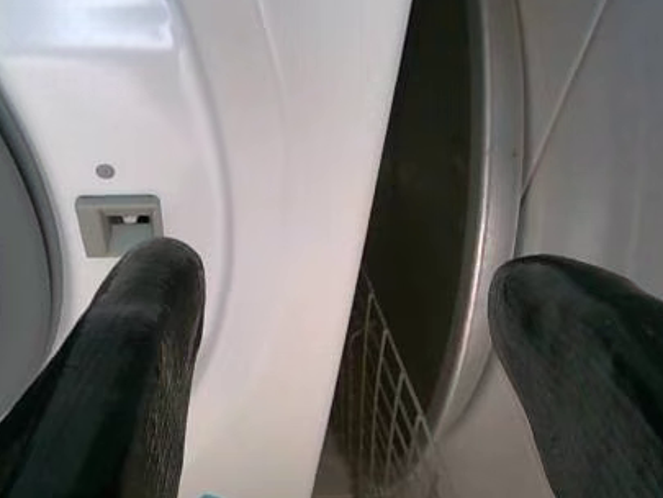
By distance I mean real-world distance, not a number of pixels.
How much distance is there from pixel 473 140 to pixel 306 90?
0.135 metres

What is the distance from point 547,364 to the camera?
0.284 ft

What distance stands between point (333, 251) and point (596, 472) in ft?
0.560

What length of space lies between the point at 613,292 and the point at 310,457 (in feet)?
1.031

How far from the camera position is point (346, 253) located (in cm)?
24.4

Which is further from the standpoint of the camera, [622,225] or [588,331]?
[622,225]

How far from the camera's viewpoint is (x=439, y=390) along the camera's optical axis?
0.395m

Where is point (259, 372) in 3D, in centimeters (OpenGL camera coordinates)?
(-3.3, -5.5, -29.0)

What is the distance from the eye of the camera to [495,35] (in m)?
0.295

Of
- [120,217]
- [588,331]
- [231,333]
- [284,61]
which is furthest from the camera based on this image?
[231,333]

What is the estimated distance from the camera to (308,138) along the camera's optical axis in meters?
0.203

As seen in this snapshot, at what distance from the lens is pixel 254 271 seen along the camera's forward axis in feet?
0.793

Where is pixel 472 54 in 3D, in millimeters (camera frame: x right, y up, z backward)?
(60, 84, -296)

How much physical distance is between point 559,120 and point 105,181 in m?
0.213

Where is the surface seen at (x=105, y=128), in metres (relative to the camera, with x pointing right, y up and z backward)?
(-0.068, 0.036, -0.193)

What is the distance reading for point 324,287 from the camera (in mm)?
255

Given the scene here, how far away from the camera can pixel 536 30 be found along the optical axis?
30.8 centimetres

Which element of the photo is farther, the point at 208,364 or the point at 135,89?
the point at 208,364

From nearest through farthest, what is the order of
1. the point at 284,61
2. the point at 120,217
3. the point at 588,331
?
the point at 588,331, the point at 284,61, the point at 120,217

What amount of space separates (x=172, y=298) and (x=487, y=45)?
248 mm

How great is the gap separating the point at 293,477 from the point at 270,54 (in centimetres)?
27.7

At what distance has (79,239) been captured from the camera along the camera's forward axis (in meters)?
0.223

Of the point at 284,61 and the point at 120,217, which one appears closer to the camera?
the point at 284,61
